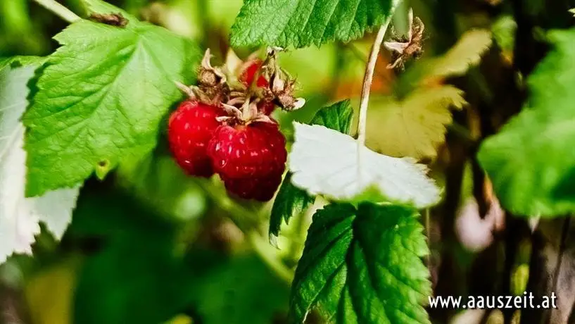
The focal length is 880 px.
Could a parallel gripper set to 7cm close around the ripe raspberry cluster? Answer yes or no.
yes

Looking at the red raspberry at <249, 158>, how wide is it?
1.8cm or so.

Which sits in front relative to the camera, the sunlit leaf at <354, 169> or the ripe raspberry cluster?
It looks like the sunlit leaf is nearer.

